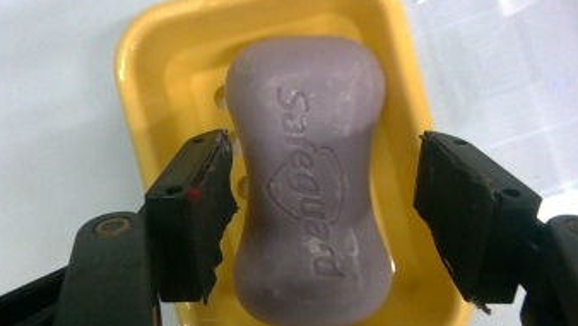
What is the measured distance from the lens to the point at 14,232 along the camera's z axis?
0.149 m

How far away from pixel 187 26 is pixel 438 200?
0.089 m

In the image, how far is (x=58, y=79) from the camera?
5.72 inches

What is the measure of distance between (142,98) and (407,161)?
86 mm

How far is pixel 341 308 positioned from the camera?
109 millimetres

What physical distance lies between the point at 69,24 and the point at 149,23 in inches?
2.44

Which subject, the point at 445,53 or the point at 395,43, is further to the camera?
the point at 445,53

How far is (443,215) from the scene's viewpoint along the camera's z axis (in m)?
0.088

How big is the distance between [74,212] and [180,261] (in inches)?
3.86

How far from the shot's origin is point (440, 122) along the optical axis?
0.488 ft

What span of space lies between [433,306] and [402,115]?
6.6cm

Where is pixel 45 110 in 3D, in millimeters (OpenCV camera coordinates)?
(-97, -21, 146)

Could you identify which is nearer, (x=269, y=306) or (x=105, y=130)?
(x=269, y=306)

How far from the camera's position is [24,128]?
14.6cm

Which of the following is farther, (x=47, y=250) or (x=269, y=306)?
(x=47, y=250)

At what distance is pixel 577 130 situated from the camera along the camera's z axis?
0.150 m

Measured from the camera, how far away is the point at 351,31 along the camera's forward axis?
0.132 m

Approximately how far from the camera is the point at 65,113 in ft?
0.479

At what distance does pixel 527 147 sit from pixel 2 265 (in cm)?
21.7

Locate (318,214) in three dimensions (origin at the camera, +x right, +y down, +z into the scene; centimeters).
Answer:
(0.7, 1.3, 9.3)

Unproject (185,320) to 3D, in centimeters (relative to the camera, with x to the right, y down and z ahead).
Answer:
(-3.3, 5.1, 12.2)
